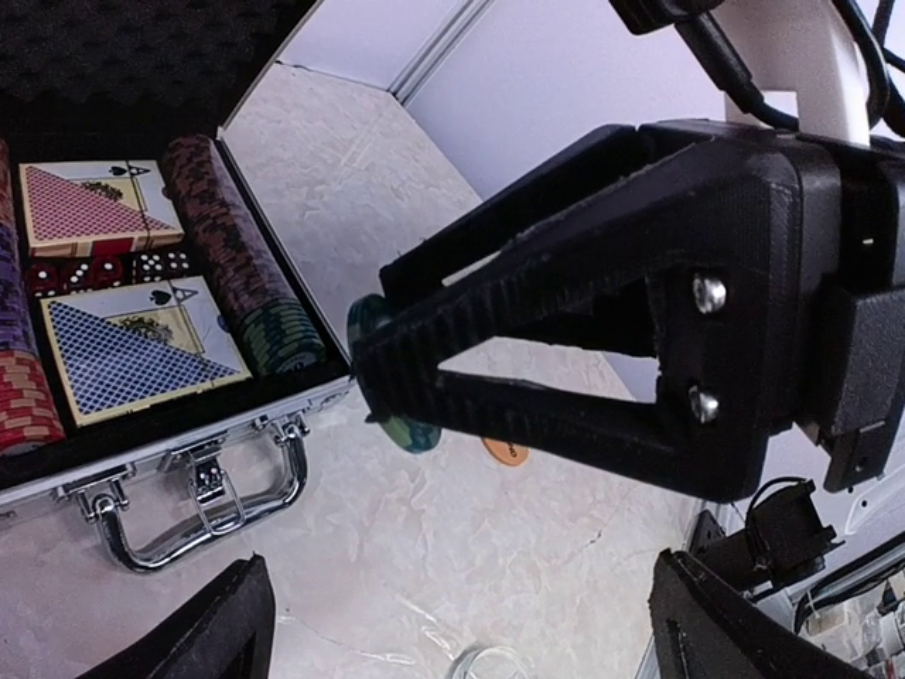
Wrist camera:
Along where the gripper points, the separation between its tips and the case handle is 7.9cm.
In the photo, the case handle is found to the left of the gripper.
